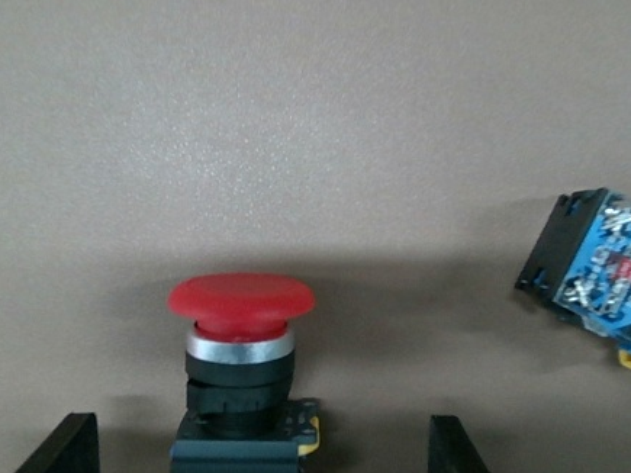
How far is the red button at pixel (238, 362) from where the picture was taken, in inches? Use a full sentence.

The distance from the camera to the red button at pixel (238, 362) comes out to 5.7 in.

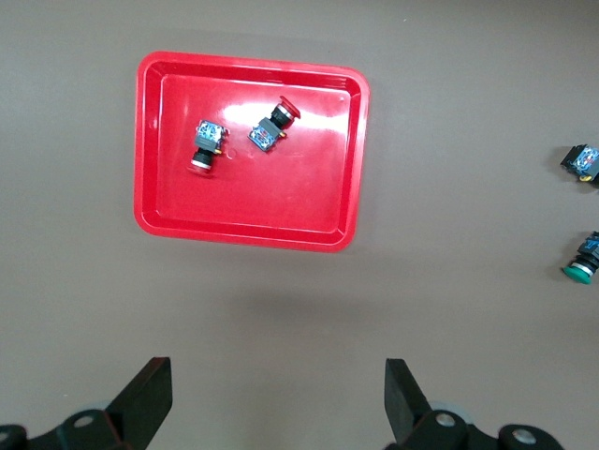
How far is the red tray at pixel (280, 187) from where the picture was taken, in inches? Use a full sentence.

The distance from the camera to the red tray at pixel (280, 187) comes out to 22.0 in.

